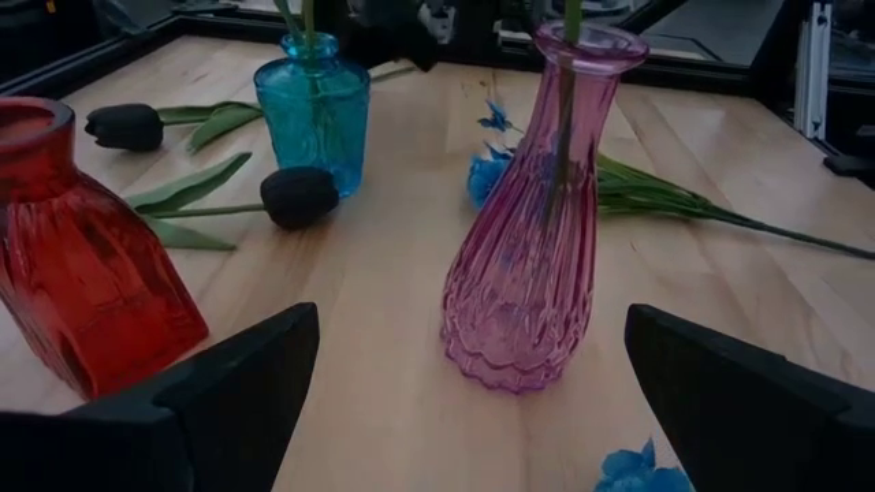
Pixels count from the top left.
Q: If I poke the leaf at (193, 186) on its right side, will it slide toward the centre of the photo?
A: No.
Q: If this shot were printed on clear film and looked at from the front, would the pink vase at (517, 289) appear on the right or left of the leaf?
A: Right.
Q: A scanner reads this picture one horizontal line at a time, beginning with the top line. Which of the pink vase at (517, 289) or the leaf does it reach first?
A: The leaf.
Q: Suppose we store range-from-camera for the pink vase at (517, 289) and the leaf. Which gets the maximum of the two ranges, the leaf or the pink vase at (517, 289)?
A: The leaf.
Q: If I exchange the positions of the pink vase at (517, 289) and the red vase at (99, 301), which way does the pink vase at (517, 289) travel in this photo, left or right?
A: Left.
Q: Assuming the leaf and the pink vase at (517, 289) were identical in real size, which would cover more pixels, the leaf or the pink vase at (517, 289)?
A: The pink vase.
